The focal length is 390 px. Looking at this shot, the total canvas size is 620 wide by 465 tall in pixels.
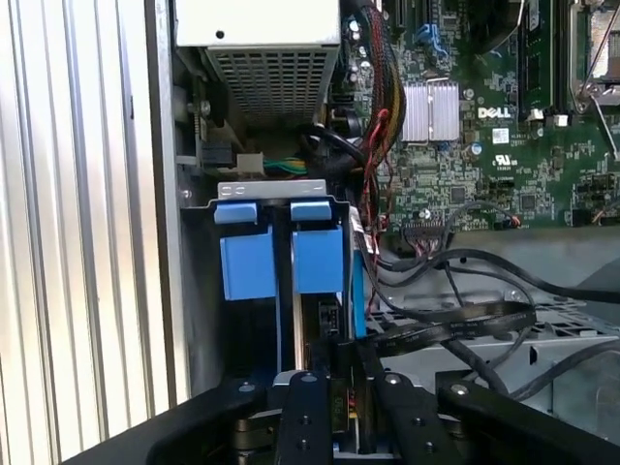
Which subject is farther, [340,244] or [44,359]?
[44,359]

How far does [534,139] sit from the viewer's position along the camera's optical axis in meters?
0.301

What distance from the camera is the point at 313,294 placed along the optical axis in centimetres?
16.4

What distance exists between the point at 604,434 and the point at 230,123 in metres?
0.245

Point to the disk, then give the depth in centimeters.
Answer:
(319,260), 15.8 centimeters

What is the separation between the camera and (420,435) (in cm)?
7.9

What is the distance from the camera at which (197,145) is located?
0.549 feet

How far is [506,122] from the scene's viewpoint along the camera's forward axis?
29.8 centimetres

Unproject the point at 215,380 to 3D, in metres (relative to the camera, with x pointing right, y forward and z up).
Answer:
(-0.051, 0.209, -0.078)

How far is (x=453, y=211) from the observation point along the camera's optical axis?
300 millimetres

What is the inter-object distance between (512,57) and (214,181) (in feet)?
0.846

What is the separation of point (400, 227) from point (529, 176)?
0.370 feet

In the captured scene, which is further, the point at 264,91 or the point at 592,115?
the point at 592,115

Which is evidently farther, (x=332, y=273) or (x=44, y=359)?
(x=44, y=359)

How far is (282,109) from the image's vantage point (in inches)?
9.11

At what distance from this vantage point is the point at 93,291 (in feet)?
0.996

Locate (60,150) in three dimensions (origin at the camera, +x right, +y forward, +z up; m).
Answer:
(-0.194, 0.296, 0.068)

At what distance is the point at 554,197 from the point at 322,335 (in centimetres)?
24.9
